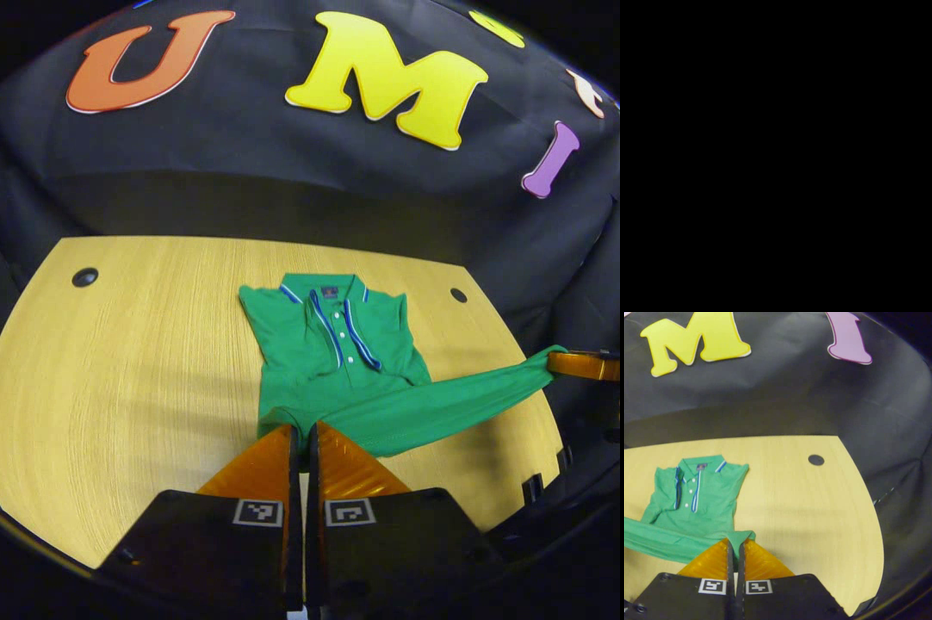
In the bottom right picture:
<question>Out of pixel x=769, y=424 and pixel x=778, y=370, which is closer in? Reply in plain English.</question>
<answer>In the comparison between pixel x=769, y=424 and pixel x=778, y=370, the closer to the camera is pixel x=778, y=370.</answer>
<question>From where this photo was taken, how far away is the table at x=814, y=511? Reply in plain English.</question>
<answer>From where the picture was taken, the table at x=814, y=511 is about 14.7 in away.</answer>
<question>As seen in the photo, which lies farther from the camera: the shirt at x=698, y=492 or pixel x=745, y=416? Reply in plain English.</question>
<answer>Of the shirt at x=698, y=492 and pixel x=745, y=416, the camera is farther from pixel x=745, y=416.</answer>
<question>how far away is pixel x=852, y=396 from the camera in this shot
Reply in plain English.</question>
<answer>In this image, the depth of pixel x=852, y=396 is roughly 16.6 in.</answer>
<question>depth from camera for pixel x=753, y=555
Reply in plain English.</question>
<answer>The distance between the camera and pixel x=753, y=555 comes out to 3.9 in.</answer>
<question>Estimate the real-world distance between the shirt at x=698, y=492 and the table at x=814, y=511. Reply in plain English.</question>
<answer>A straight line from the shirt at x=698, y=492 to the table at x=814, y=511 would be 12.6 in long.</answer>
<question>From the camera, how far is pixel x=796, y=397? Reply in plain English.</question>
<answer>From the viewpoint of this photo, pixel x=796, y=397 is 17.7 in away.</answer>
